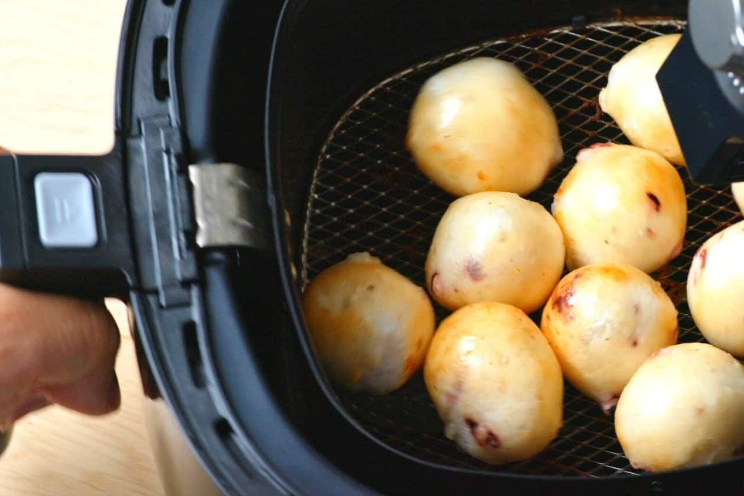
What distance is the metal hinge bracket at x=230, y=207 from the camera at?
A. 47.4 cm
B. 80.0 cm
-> A
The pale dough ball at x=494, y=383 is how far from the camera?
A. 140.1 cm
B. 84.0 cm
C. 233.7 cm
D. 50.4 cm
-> D
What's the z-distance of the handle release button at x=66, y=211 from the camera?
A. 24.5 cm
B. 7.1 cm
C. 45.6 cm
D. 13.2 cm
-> C
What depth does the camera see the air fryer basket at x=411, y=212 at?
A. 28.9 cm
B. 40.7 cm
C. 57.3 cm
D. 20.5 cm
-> C
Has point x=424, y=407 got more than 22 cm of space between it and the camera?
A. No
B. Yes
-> B
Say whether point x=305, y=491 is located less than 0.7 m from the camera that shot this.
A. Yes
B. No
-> A
